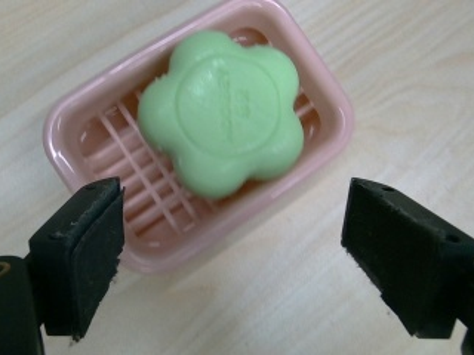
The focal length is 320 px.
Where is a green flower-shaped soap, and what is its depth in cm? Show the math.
Location: (222, 111)
Edge pixels: (175, 48), (280, 174)
Size in the image = sqrt((280 - 175)^2 + (174 - 48)^2) = 164 px
Physical size ≈ 6.3 cm
Depth = focal length * physical size / size in the image = 320 * 6.3 / 164 = 12.3 cm
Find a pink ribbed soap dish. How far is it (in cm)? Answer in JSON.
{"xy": [328, 89], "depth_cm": 14.5}
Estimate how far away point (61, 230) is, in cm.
6.7
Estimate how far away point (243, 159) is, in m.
0.116
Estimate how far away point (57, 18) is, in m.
0.166
